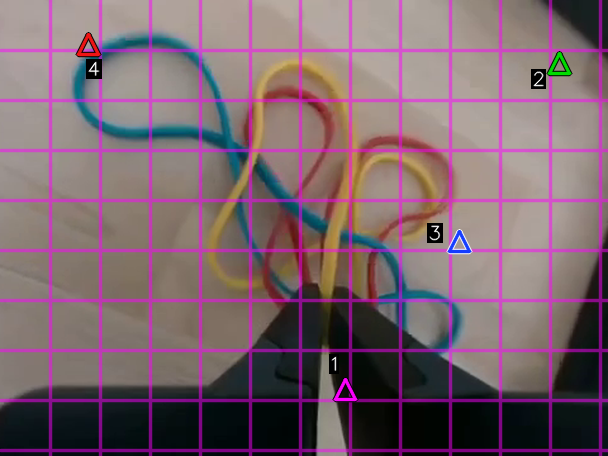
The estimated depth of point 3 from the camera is 142 mm.
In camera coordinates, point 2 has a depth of 157 mm.
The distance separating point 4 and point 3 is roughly 126 mm.
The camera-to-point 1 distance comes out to 86 mm.
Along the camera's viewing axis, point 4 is 101 mm out.
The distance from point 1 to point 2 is 147 mm.
